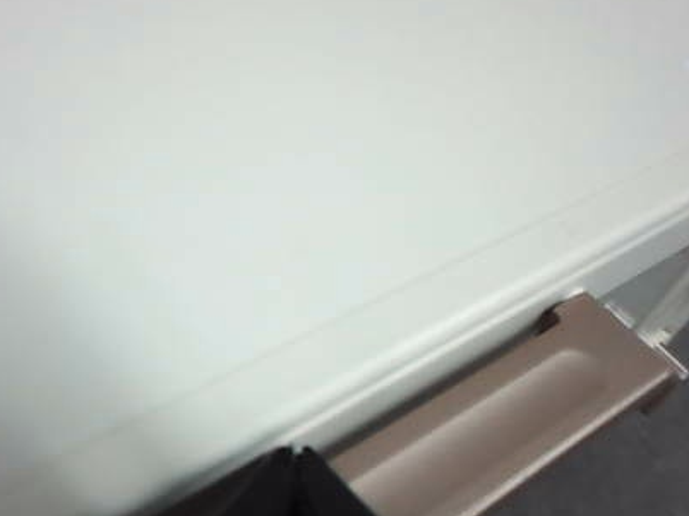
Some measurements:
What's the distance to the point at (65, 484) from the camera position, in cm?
11.6cm
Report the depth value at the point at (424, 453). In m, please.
0.146m
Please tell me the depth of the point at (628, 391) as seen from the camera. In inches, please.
6.5in
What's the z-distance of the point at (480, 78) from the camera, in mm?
211mm
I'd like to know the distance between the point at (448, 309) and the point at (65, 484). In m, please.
0.079m
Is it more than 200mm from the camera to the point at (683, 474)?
yep
